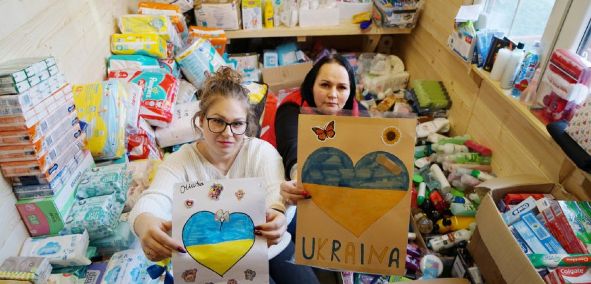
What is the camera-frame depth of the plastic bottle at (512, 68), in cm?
165.8
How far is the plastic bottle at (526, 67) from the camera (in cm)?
159.9
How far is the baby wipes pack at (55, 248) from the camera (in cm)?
123.6
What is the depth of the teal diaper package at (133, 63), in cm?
202.7
